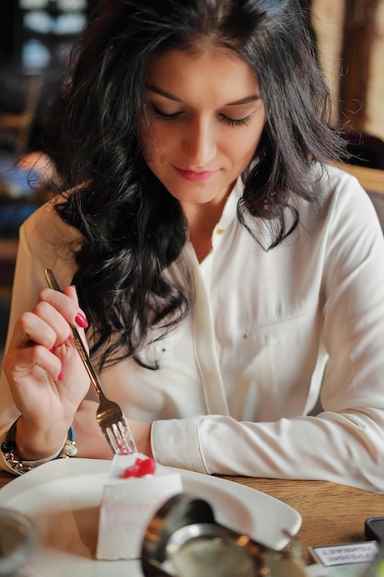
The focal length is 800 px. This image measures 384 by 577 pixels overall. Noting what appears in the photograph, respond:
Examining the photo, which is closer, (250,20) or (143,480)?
(143,480)

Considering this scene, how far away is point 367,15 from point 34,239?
93.2 inches

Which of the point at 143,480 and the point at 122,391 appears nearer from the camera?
the point at 143,480

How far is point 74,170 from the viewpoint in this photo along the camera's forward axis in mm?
1314

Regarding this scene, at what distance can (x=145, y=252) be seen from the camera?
1.36 meters

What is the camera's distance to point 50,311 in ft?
3.41

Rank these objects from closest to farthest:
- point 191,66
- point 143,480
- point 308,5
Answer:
point 143,480, point 191,66, point 308,5

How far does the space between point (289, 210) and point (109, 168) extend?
322 millimetres

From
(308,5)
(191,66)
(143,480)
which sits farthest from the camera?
(308,5)

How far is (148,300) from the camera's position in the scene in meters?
1.37

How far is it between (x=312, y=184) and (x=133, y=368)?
1.45ft

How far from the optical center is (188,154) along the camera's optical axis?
1153mm

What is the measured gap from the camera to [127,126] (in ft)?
4.04

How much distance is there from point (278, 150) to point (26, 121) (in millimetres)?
4283

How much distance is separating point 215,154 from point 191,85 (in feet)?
0.37

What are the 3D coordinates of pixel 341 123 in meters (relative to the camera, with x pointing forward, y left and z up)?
(1.50, -0.28, 0.31)

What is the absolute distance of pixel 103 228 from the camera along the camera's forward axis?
134cm

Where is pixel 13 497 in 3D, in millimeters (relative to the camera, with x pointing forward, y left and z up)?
(936, 210, -245)

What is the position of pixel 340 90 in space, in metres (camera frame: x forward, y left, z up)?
(3.51, -0.65, 0.87)

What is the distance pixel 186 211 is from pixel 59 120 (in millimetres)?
274

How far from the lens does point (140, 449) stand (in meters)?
1.13

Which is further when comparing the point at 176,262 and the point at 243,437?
the point at 176,262

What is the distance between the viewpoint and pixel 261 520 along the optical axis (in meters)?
0.88
